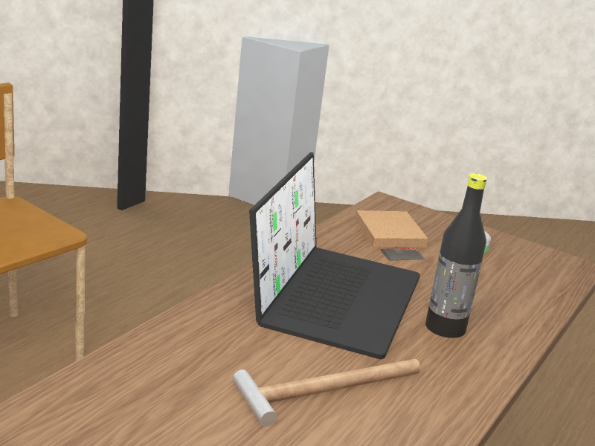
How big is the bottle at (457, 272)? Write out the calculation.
Real span ≈ 30.8 cm
Opposite edges: (444, 337), (478, 174)
Apparent span = √((478 - 444)² + (337 - 174)²) = 167 px
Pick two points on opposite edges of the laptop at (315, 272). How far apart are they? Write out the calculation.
Real span ≈ 34.0 cm
Opposite edges: (256, 204), (386, 354)
Apparent span = √((386 - 256)² + (354 - 204)²) = 198 px
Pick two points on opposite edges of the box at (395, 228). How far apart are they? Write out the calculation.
Real span ≈ 13.4 cm
Opposite edges: (361, 228), (420, 228)
Apparent span = 420 - 361 = 59 px
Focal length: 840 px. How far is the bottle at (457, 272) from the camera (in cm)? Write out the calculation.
Distance = focal length · real span / apparent span = 840 · 30.8 / 167 = 154.9 cm
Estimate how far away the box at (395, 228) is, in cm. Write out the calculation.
Distance = focal length · real span / apparent span = 840 · 13.4 / 59 = 190.8 cm
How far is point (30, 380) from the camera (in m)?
2.660
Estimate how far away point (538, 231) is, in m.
4.264
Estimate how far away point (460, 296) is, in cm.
148.5
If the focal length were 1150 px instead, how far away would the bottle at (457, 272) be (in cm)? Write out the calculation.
Distance = focal length · real span / apparent span = 1150 · 30.8 / 167 = 212.1 cm
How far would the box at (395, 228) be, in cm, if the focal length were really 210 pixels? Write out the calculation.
Distance = focal length · real span / apparent span = 210 · 13.4 / 59 = 47.7 cm
